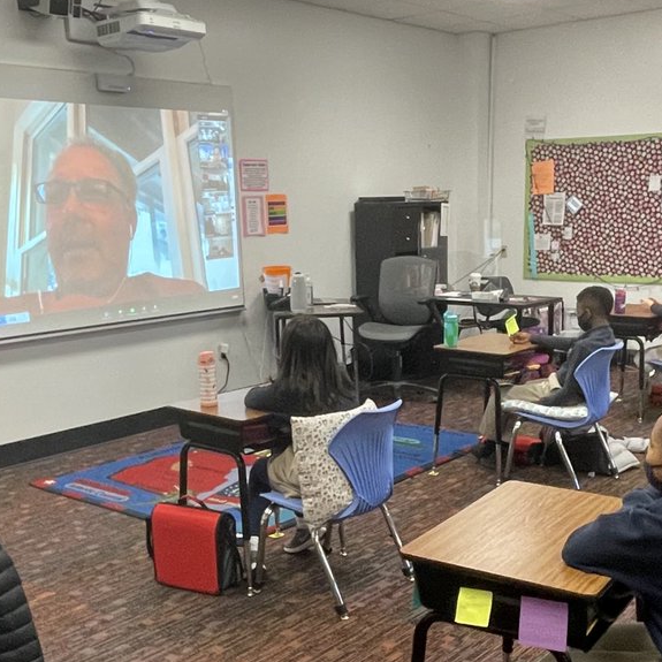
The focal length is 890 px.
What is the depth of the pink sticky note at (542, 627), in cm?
186.5
